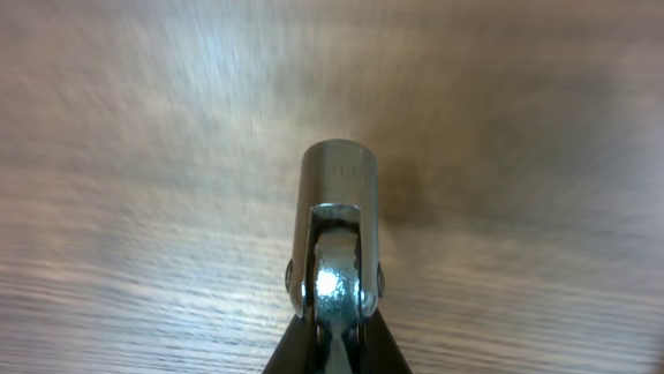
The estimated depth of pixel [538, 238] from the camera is 5 inches.
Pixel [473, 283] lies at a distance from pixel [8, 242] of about 7 inches.
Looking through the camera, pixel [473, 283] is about 5 inches away.
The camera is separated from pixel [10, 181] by 5 inches.
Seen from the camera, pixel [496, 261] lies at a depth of 5 inches.
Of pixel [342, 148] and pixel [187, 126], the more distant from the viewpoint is pixel [187, 126].
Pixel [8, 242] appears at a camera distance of 5 inches.
